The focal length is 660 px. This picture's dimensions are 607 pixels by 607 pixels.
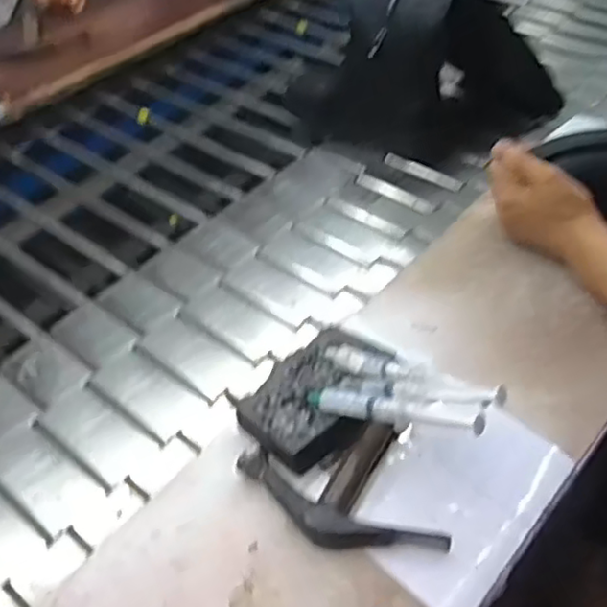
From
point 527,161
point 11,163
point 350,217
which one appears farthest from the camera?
point 11,163

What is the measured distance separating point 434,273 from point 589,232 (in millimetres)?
152

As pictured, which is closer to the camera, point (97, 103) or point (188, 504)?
point (188, 504)

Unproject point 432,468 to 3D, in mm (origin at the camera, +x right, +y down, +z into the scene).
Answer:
(104, 133, 506)

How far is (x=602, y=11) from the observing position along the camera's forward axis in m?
1.335

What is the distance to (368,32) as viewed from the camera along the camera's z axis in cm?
89.9

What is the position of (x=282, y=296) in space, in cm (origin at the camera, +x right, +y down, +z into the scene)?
(-2.3, -0.3, 76.0)

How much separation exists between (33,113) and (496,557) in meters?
1.025

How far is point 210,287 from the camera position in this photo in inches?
30.81

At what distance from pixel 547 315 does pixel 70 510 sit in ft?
1.556

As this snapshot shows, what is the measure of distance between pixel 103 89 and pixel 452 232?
69.7 cm

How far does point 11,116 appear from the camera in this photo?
108.2cm

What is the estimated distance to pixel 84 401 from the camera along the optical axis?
67.1 cm

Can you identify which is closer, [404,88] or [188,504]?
[188,504]

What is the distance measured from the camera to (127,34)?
115.2 cm

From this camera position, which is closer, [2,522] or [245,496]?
[245,496]

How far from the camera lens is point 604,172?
26.01 inches

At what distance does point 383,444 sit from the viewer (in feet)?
1.712

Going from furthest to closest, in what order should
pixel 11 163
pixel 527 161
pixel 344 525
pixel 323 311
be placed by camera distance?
1. pixel 11 163
2. pixel 323 311
3. pixel 527 161
4. pixel 344 525

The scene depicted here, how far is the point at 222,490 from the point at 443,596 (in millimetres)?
189

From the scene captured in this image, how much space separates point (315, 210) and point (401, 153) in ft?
0.534

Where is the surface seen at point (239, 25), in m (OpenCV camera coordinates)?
(-0.118, -0.515, 1.341)

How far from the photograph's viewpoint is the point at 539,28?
1222 mm
